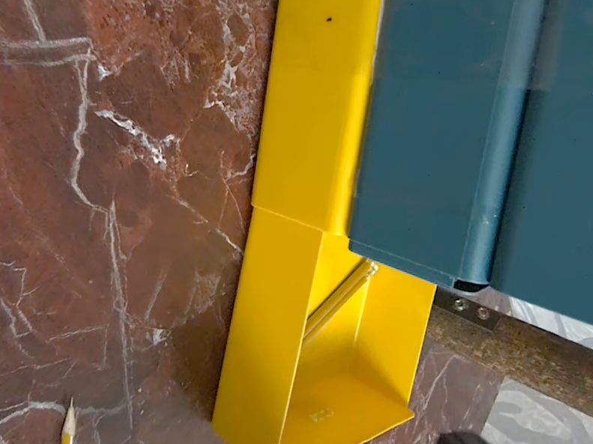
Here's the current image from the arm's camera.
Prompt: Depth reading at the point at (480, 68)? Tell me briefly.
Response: 9.8 inches or so.

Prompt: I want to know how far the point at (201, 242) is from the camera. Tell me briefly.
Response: Roughly 12.7 inches.

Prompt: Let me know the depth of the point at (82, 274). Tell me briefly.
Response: 10.1 inches, roughly.

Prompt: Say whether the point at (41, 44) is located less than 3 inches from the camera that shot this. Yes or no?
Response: No.

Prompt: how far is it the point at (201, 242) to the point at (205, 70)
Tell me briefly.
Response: roughly 4.0 inches

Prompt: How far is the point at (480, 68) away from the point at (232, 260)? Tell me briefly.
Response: Around 7.4 inches.

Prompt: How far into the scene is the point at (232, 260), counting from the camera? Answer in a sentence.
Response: I'd estimate 13.8 inches.

